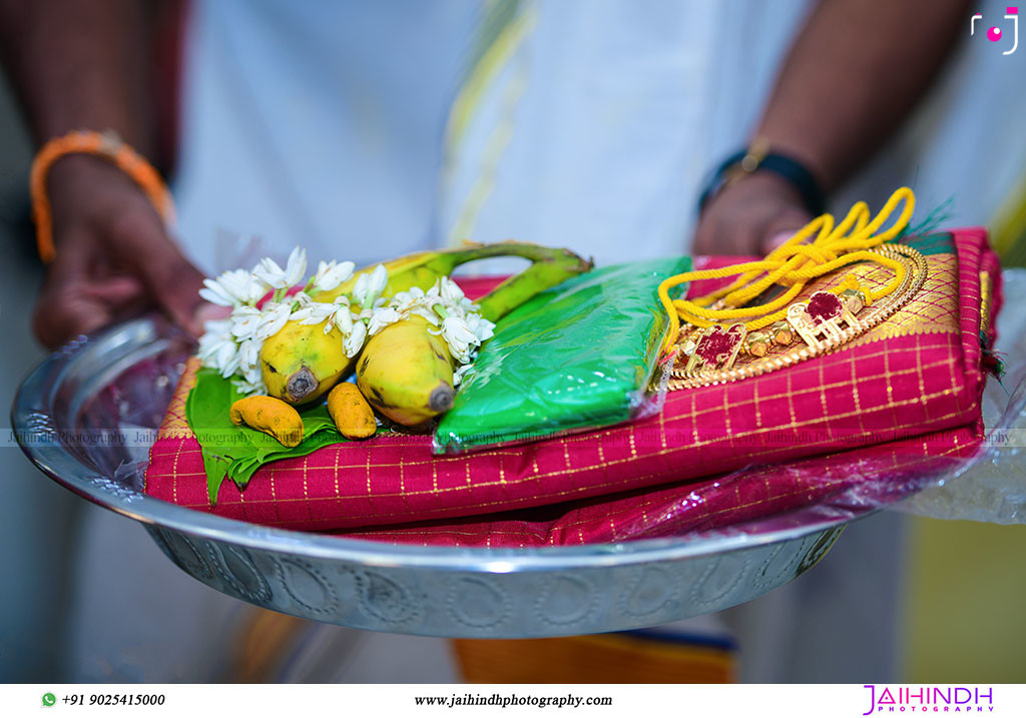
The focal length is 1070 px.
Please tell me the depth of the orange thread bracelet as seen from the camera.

That's 655 millimeters.

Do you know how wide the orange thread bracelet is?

It measures about 77 millimeters.

